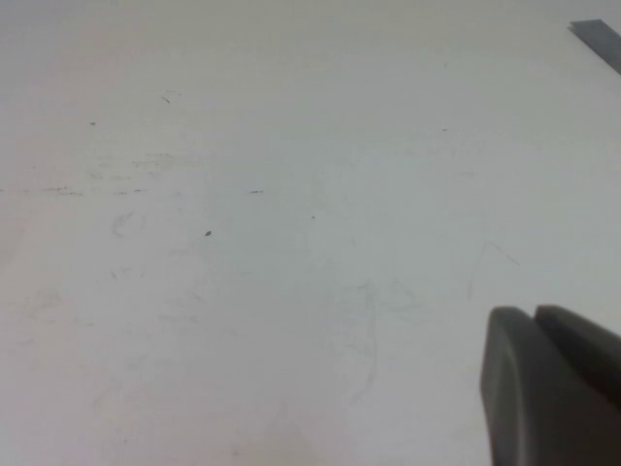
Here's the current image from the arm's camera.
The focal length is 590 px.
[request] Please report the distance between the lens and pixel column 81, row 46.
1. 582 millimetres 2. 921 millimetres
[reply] 1
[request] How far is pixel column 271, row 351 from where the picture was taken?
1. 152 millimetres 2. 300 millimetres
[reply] 2
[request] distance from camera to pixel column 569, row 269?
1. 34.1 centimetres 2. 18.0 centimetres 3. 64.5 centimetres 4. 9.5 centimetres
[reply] 1
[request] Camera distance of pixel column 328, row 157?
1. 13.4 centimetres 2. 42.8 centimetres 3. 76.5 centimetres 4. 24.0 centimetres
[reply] 2
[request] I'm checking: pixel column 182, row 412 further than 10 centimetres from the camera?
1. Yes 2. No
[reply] 1
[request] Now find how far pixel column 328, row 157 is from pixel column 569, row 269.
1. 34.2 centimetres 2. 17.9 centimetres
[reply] 2
